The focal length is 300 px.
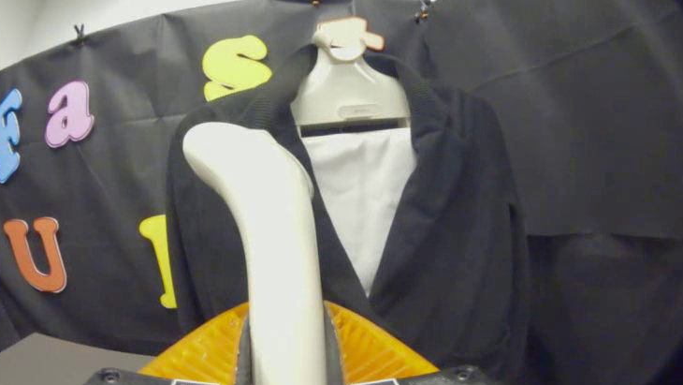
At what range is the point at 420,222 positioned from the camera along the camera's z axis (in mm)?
287

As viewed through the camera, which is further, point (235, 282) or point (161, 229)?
point (161, 229)

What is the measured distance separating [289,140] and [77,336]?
1063 mm

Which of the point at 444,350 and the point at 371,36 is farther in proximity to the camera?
the point at 371,36

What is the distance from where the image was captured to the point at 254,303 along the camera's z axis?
11.0cm

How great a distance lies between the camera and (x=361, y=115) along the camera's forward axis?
32.0 cm

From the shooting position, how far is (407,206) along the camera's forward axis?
290 mm

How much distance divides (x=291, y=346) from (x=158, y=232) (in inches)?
28.16

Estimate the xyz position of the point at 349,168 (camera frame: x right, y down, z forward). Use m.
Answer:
(0.008, -0.027, 0.299)

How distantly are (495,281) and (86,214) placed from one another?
92.8cm

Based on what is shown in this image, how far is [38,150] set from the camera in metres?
0.548

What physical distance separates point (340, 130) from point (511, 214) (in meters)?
0.246

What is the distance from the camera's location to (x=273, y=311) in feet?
0.348

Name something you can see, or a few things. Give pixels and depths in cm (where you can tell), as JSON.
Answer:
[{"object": "garment steamer", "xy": [272, 255], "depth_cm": 11.5}, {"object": "cream hanger stand", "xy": [347, 88]}, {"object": "black jacket", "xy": [449, 235], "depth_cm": 30.6}, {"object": "white panel", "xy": [362, 193], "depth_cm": 30.1}, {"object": "grey tabletop", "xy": [57, 373]}]

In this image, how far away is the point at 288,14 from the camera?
0.722 meters

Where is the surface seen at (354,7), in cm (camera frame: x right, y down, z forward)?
(6.9, -67.6, 79.8)

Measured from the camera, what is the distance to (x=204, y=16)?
0.650 m

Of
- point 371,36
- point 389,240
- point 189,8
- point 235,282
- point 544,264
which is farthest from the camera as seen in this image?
point 371,36
